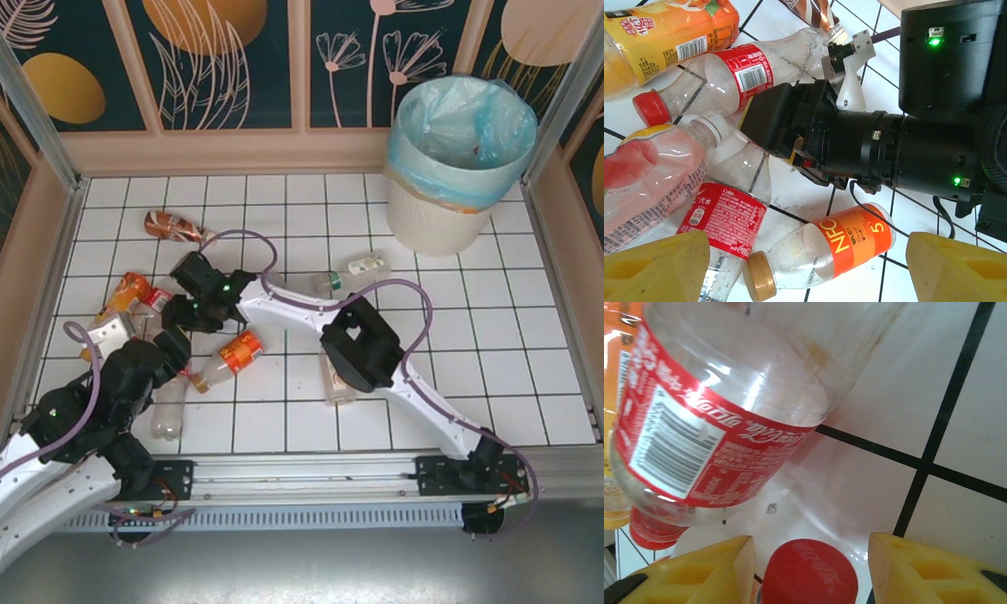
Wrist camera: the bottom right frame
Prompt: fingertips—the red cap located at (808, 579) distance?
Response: 2.1 centimeters

